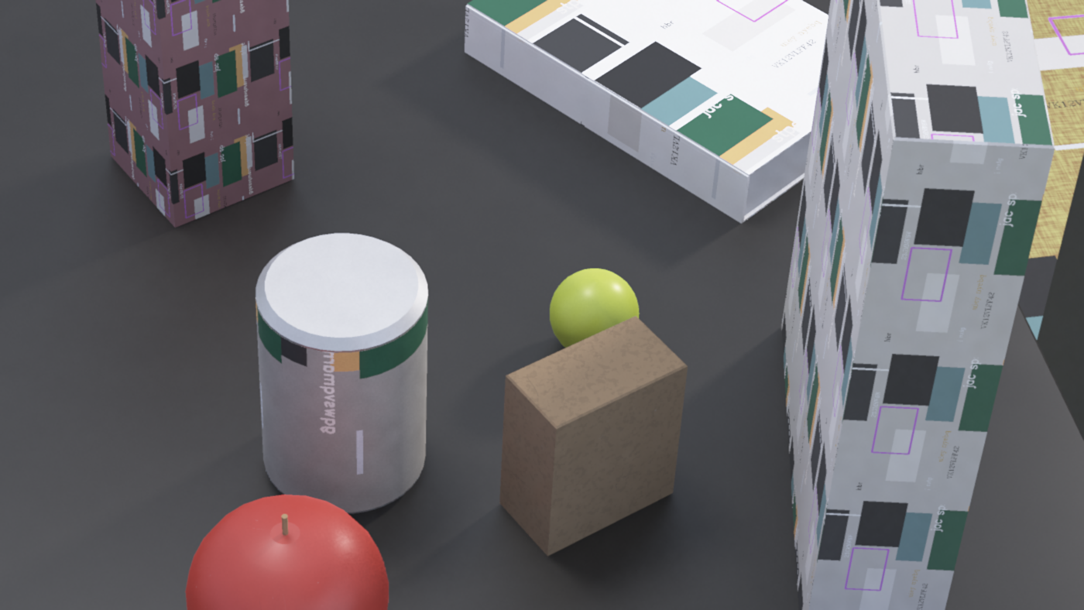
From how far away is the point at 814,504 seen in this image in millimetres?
1056

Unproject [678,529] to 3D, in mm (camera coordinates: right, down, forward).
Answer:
(62, 101, 1124)

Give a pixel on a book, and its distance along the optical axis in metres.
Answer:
(672, 83), 1.309 metres

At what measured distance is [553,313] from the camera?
1186 mm

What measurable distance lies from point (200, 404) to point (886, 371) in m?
0.360

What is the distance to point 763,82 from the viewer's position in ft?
4.307

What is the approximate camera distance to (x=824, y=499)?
1023mm

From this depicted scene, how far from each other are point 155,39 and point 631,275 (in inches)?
10.31

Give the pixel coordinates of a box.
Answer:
(591, 434)

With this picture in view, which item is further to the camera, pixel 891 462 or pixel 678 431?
pixel 678 431

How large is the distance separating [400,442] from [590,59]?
0.996 ft

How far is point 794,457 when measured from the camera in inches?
44.89

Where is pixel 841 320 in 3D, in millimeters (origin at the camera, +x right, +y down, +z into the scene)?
(120, 6, 998)

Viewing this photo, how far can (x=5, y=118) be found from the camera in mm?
1314

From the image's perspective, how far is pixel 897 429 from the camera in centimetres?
98.0

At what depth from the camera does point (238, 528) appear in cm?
101.6

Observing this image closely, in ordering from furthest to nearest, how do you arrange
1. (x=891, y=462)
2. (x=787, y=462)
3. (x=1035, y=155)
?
(x=787, y=462), (x=891, y=462), (x=1035, y=155)

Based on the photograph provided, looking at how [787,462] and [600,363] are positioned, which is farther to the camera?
[787,462]

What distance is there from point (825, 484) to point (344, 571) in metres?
0.200
